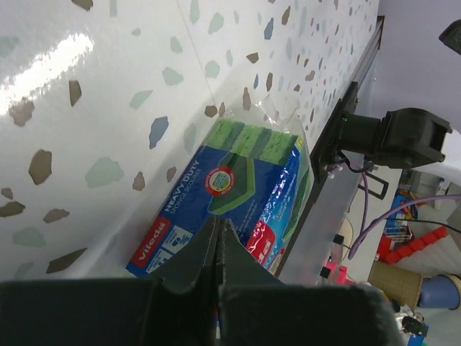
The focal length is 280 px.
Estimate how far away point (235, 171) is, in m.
0.170
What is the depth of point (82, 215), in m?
0.130
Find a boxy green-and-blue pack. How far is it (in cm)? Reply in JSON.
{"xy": [248, 174], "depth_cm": 16.5}
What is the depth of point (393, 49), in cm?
62.3
